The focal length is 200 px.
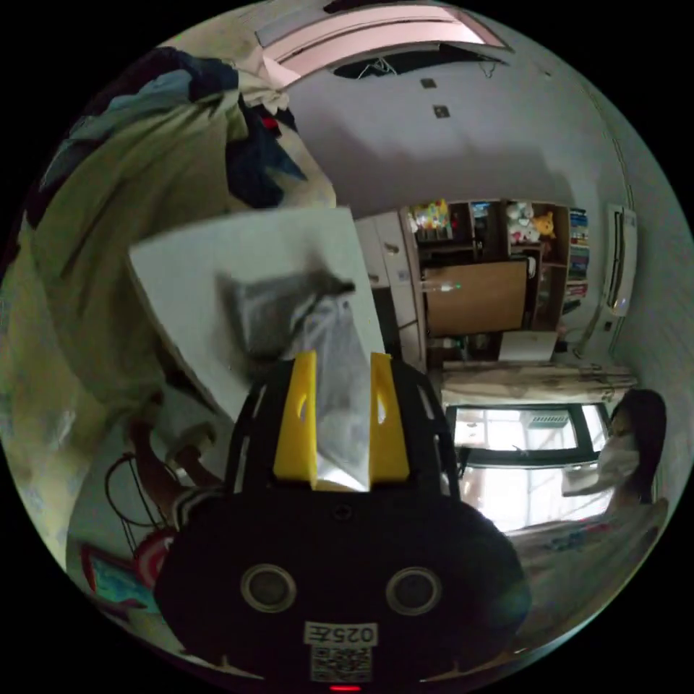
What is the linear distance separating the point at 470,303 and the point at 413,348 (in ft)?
2.131

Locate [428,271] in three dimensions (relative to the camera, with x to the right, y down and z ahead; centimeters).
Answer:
(61.4, -65.1, 149.4)

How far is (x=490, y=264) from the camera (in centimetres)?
131.3

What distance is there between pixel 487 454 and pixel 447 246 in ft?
6.677

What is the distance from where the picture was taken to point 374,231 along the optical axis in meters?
1.230

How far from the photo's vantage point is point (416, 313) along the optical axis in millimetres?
1529

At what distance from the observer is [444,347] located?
1.806 metres

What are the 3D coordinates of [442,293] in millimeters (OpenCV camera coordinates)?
(766, -500, 1576)

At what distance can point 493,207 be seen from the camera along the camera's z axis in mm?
1195

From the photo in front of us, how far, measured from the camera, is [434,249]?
4.998ft

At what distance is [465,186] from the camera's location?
125.5 centimetres

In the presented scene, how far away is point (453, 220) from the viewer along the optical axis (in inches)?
53.64

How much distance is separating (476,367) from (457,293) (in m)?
0.783

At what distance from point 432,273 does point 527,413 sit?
6.563 feet

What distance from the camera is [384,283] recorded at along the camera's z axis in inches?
57.65

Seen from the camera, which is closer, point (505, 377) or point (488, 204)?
point (488, 204)

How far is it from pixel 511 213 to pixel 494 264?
45.1 cm

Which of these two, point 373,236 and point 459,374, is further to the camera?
point 459,374

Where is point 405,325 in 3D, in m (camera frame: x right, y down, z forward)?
(0.441, -0.222, 1.644)

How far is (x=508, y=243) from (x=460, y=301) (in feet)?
2.204
